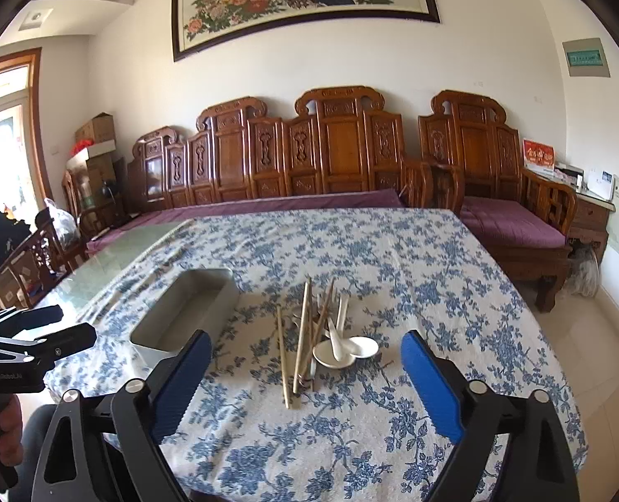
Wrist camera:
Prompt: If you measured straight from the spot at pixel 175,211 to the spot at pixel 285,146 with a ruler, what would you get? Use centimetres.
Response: ~88.0 cm.

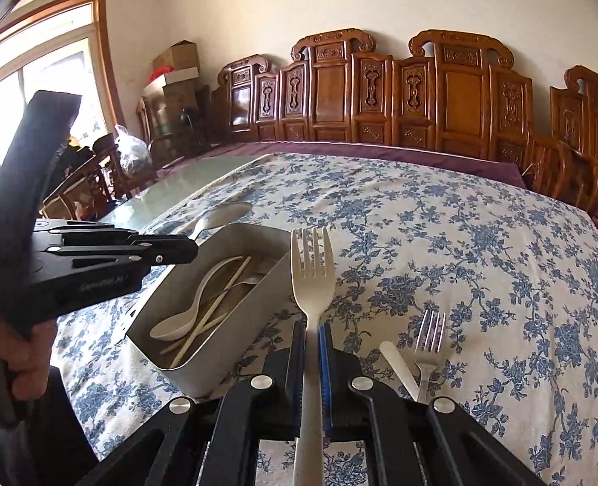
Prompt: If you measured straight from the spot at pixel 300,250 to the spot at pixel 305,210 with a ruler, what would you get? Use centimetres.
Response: ~29.1 cm.

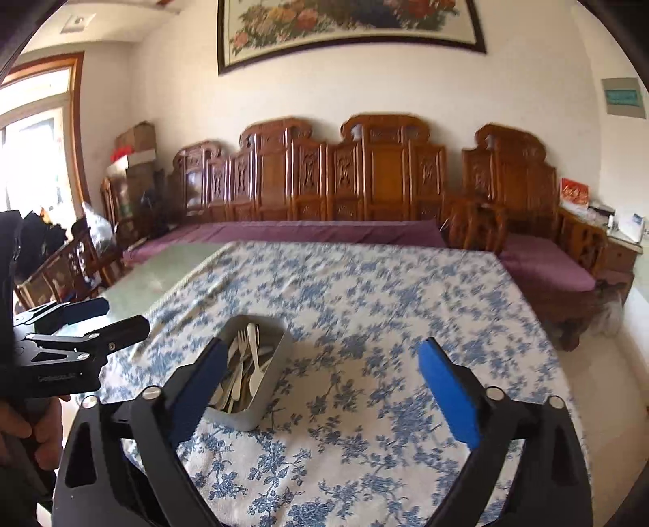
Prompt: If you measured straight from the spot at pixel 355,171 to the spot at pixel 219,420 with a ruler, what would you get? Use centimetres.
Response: ~138.4 cm.

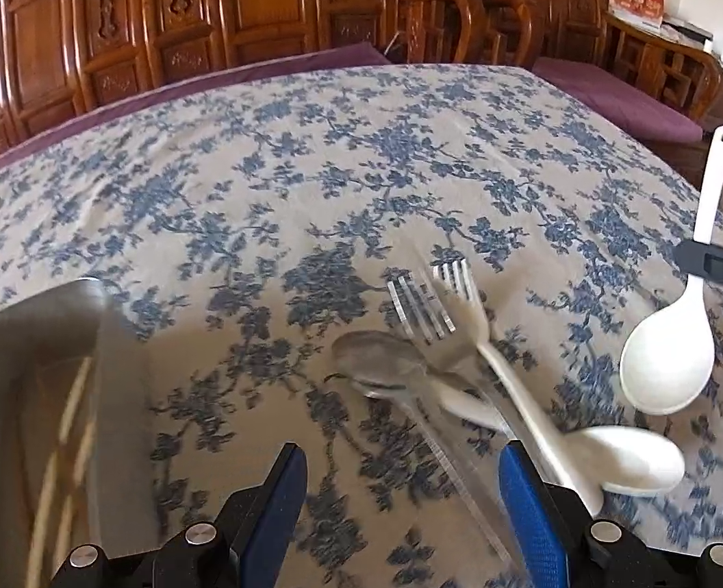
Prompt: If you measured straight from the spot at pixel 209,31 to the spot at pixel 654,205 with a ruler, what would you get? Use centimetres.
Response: ~116.9 cm.

